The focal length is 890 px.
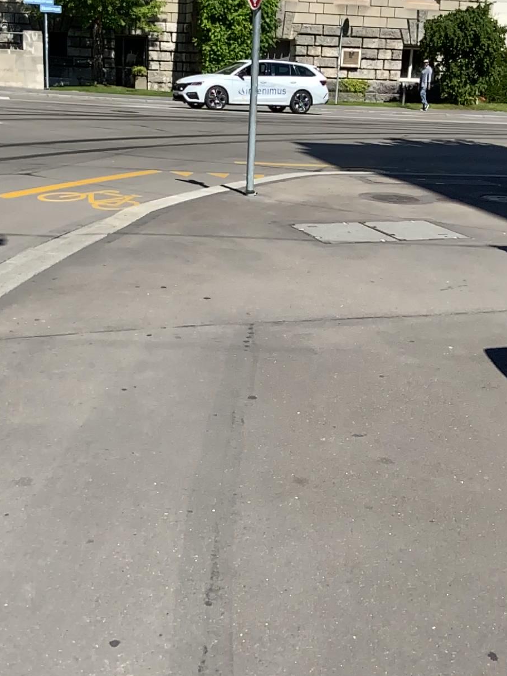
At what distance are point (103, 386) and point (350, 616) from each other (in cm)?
182

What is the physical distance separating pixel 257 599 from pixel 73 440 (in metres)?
1.17

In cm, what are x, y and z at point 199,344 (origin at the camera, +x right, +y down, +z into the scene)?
(-27, 3, 435)

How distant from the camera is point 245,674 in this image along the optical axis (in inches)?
83.8

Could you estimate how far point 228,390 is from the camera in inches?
150

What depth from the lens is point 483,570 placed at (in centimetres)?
261

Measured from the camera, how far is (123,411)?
3582mm

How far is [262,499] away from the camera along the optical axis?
2942 mm

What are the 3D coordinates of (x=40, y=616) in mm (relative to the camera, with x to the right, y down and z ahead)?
(-554, 725, 2288)

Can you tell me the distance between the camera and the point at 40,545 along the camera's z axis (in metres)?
2.61

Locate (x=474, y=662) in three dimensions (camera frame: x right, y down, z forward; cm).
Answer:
(55, 81, 221)

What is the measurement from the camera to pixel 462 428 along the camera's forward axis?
360 centimetres

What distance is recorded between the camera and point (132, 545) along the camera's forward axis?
2635mm

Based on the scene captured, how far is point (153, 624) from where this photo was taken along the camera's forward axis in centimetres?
228
